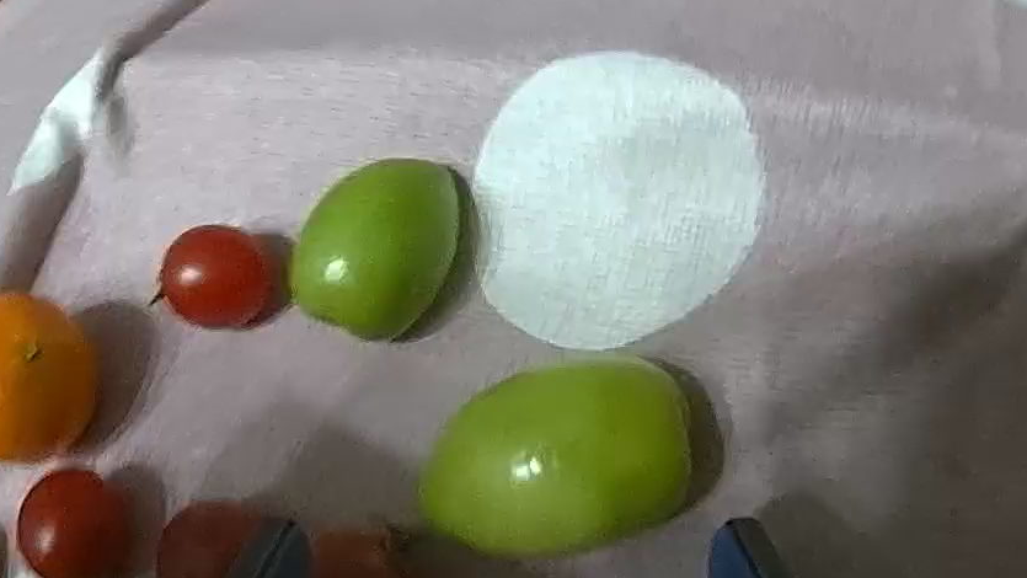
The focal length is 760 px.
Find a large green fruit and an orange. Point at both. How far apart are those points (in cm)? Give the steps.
Large green fruit: at (574, 455), depth ≈ 11.9 cm
Orange: at (14, 372), depth ≈ 15.3 cm
Gap in the image plane ≈ 13.2 cm
Depth gap = 15.3 − 11.9 = 3.4 cm
Straight-line distance = √(gap in the image plane² + depth gap²) = √(13.2² + 3.4²) = 13.6 cm
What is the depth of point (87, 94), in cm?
20.1
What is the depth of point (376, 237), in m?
0.156
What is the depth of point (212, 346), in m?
0.185
